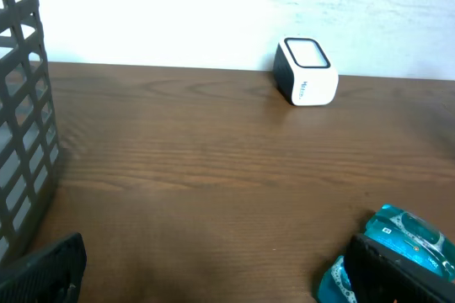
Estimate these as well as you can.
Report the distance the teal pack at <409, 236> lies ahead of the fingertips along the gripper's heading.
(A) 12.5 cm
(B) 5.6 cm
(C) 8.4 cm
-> (C) 8.4 cm
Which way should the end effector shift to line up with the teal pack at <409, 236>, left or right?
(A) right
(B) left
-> (A) right
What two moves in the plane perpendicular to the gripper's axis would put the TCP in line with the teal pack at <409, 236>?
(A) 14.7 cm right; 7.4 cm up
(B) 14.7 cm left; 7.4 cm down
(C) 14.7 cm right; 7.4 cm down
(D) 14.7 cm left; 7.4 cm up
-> (C) 14.7 cm right; 7.4 cm down
